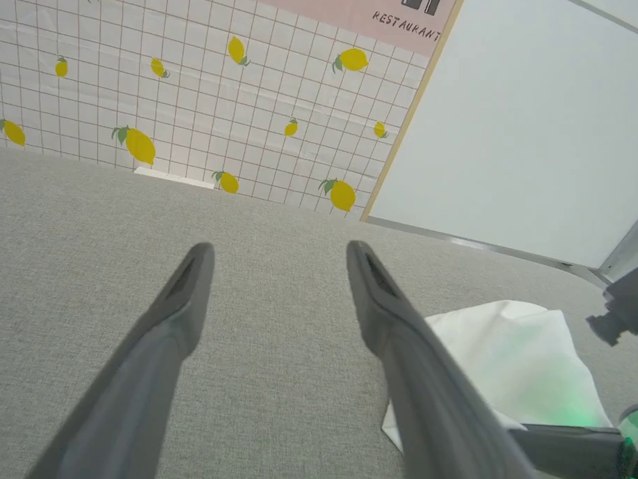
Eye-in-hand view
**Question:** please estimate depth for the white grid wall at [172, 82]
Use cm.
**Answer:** 81.9cm.

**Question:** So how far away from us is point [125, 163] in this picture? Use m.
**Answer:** 0.909m.

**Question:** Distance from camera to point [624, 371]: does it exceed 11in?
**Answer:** Yes.

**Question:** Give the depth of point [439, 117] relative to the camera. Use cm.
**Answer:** 115.8cm.

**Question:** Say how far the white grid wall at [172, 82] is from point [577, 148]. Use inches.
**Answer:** 53.1in.

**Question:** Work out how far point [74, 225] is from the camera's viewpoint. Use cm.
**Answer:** 29.5cm.

